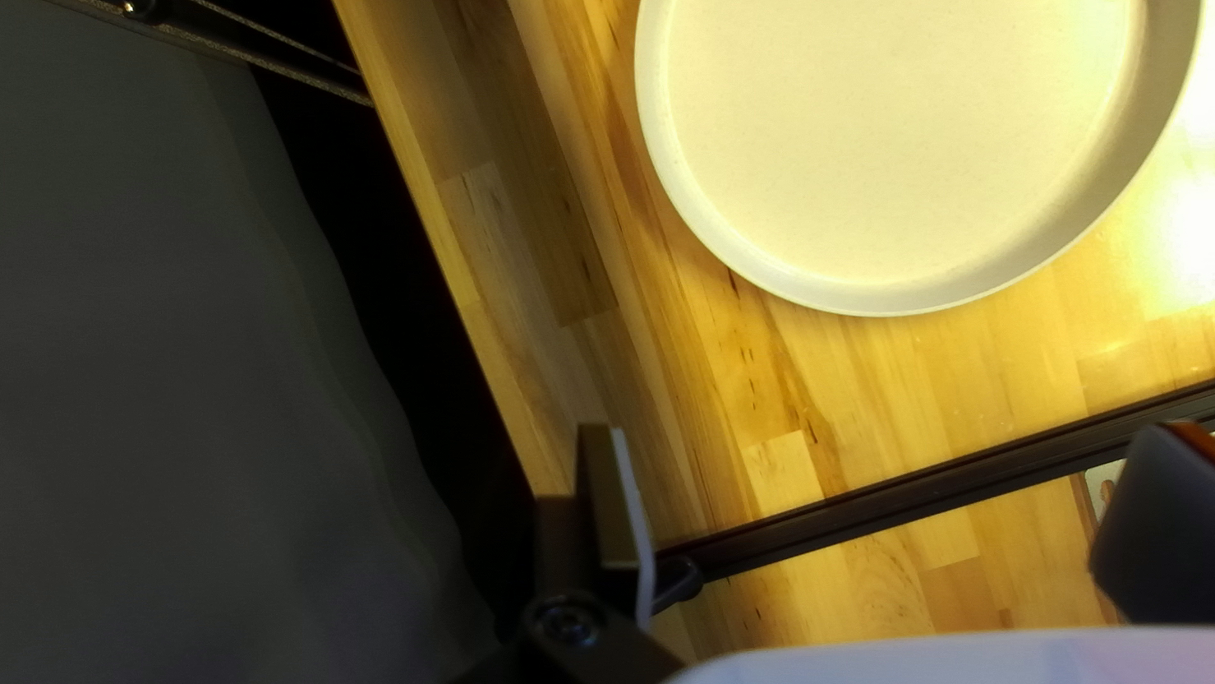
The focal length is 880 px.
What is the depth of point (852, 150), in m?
0.434
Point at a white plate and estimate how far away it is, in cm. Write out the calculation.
Position in the image: (900, 140)
Edges: (651, 157), (1145, 157)
Apparent size = 1145 − 651 = 494 px
Physical size ≈ 22.5 cm
Depth = focal length × physical size / apparent size = 880 × 22.5 / 494 = 40.1 cm
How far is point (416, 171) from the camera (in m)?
0.470
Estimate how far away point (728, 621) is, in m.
0.522
